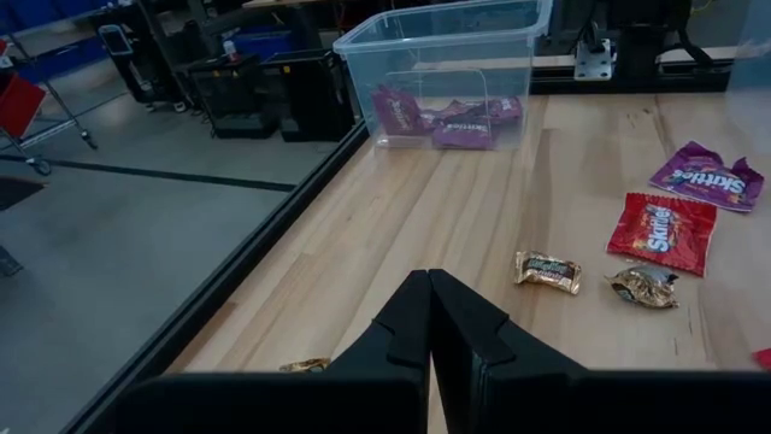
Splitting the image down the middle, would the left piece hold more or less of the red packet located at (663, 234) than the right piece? less
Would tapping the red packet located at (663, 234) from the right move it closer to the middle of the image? yes
